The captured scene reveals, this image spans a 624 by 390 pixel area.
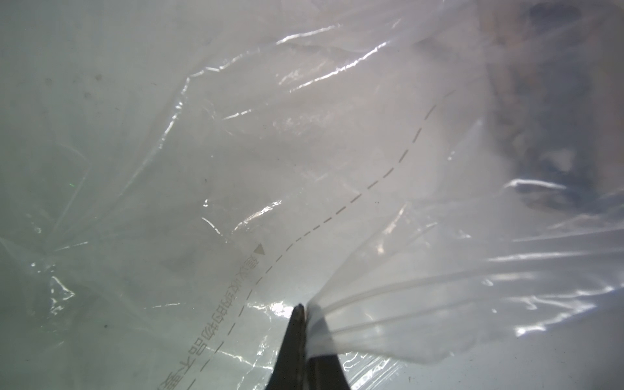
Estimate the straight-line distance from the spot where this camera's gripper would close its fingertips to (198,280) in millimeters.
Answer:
96

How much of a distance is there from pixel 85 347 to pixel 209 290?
0.071 m

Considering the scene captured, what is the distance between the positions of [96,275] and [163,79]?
0.129m

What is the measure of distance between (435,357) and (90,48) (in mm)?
369

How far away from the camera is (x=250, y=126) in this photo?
0.567 feet

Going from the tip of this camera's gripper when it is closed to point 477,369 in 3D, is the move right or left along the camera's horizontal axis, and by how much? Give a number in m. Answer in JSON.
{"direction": "right", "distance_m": 0.175}

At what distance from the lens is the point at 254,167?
0.171 metres

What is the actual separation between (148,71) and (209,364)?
0.196 meters

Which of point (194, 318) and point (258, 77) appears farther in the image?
point (258, 77)

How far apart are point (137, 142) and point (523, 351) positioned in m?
0.428

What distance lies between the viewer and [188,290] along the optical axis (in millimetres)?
149

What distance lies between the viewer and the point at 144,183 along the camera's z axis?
0.484ft

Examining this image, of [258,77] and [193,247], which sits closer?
[193,247]

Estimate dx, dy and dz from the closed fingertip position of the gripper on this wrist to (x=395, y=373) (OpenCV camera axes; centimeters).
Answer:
(7.7, 10.1, 10.0)

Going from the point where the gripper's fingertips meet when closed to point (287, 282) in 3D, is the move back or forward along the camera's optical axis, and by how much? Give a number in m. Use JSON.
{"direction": "forward", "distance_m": 0.076}

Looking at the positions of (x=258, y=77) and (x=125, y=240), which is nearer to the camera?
(x=125, y=240)

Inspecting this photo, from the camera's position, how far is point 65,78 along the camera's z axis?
14.0 cm

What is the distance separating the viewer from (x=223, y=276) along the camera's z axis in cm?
15.7

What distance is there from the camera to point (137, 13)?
158 millimetres

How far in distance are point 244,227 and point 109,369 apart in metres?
0.110

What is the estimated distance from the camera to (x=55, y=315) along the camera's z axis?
127mm

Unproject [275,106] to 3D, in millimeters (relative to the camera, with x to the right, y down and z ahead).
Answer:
(-28, -67, 180)

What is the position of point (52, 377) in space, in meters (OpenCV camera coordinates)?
(-0.147, 0.099, 0.124)

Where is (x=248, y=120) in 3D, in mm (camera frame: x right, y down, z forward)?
(-49, -54, 173)

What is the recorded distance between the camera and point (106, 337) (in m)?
0.133
